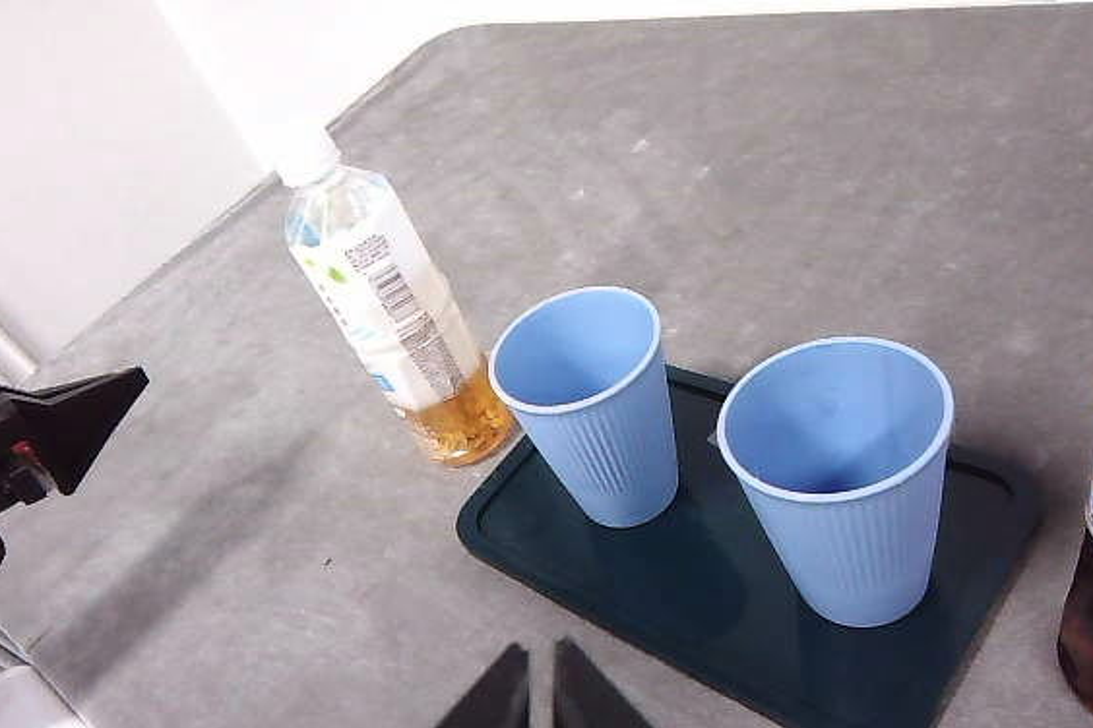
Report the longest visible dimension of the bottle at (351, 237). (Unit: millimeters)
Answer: 215 mm.
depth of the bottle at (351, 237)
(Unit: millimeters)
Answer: 423 mm.
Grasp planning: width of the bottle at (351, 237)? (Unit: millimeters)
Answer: 58 mm.
